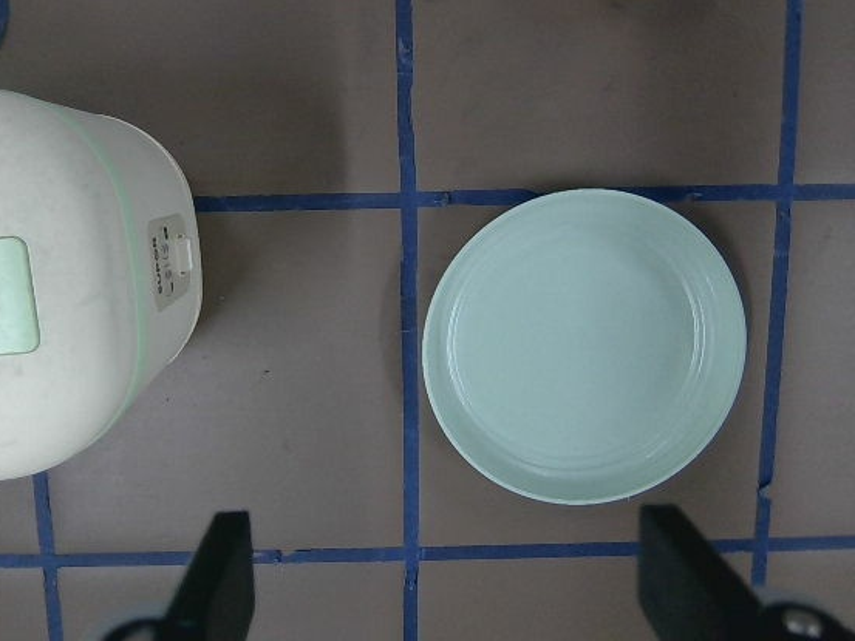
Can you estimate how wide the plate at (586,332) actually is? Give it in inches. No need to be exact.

8

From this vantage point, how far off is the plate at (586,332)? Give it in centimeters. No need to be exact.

46

